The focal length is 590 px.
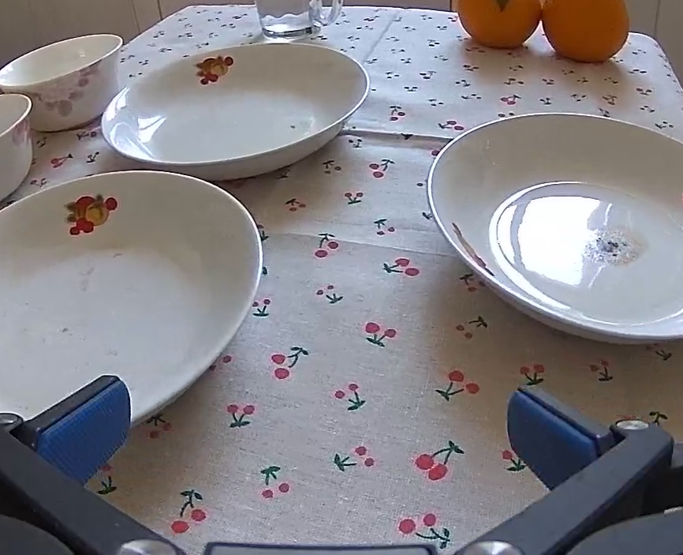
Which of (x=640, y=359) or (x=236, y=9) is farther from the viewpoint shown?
(x=236, y=9)

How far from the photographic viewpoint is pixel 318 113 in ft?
1.323

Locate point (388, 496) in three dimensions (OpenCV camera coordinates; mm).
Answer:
(17, 77, 196)

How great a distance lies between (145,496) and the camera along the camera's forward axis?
0.650 feet

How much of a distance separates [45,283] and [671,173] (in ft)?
1.163

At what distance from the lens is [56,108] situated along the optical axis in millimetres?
399

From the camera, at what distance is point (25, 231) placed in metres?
0.296

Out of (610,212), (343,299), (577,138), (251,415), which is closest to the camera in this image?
(251,415)

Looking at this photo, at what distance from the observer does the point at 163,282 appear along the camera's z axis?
0.281m

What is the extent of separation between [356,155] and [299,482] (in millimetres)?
226

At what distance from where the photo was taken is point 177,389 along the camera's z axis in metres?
0.194

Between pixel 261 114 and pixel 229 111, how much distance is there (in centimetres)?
2.7

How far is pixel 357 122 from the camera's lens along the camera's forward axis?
0.404 m

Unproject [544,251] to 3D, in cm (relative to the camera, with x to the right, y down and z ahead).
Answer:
(10.1, -1.2, 27.9)

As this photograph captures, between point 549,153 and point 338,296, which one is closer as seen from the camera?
point 338,296

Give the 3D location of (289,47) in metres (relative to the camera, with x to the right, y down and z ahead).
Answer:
(-0.041, -0.181, 0.438)

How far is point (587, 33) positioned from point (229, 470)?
45.6 centimetres

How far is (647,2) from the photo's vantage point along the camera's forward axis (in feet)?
3.423

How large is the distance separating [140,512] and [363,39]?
465 millimetres

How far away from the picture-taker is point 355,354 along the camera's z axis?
249 mm

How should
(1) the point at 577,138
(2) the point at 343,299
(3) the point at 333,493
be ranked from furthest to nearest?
(1) the point at 577,138 > (2) the point at 343,299 > (3) the point at 333,493

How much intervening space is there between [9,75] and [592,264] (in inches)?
17.84

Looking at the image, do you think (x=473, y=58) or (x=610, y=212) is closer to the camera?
(x=610, y=212)
